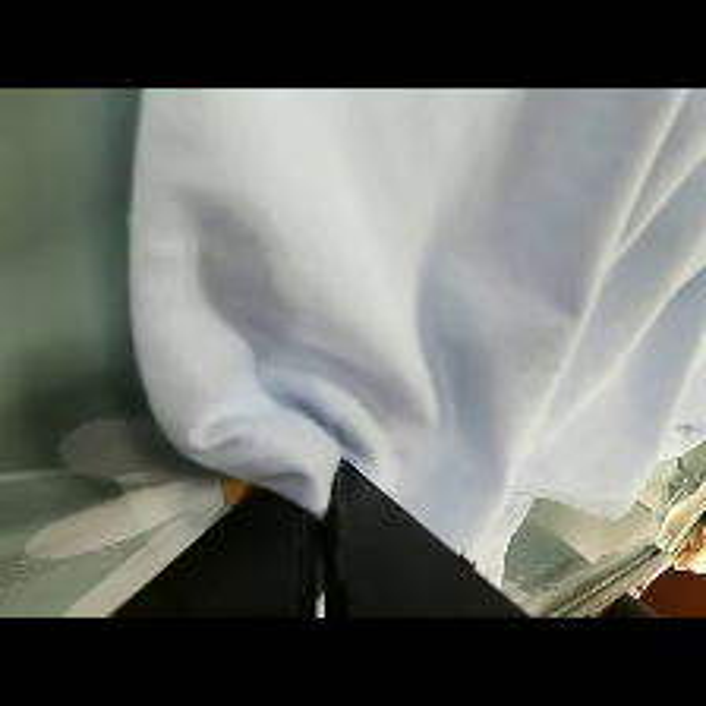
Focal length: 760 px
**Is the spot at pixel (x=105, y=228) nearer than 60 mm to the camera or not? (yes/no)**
no

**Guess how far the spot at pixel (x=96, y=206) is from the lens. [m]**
0.097 m

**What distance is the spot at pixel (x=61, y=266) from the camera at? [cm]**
9.9 cm

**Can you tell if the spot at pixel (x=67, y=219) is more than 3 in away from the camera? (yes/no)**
yes

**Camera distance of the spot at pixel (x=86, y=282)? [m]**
0.102 m

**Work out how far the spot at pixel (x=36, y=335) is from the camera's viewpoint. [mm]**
103 mm

